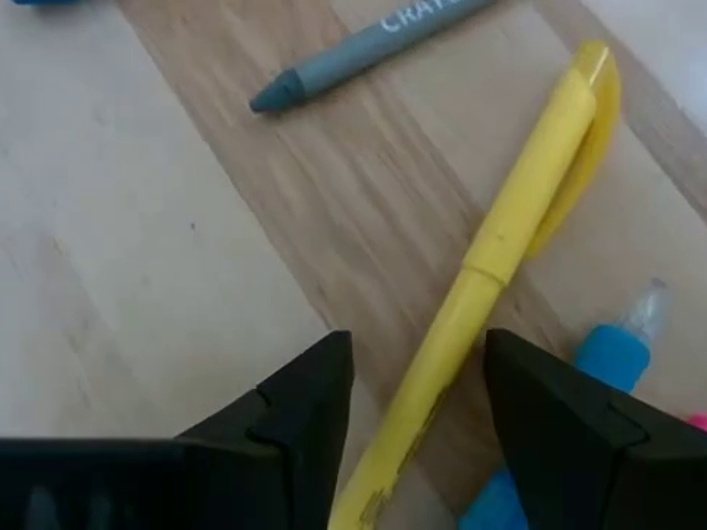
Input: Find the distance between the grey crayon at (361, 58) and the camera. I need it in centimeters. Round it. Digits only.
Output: 12
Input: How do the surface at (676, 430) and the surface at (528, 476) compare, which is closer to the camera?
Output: surface at (676, 430)
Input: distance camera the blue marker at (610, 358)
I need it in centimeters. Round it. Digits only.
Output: 9
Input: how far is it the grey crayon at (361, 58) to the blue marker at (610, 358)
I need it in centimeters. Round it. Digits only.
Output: 9
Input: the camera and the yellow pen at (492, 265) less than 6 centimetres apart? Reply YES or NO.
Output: NO.
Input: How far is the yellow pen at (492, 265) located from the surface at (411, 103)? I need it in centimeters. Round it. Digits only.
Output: 5
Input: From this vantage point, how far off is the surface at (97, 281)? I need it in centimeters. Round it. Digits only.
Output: 11
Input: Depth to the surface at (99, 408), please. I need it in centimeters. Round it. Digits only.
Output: 11
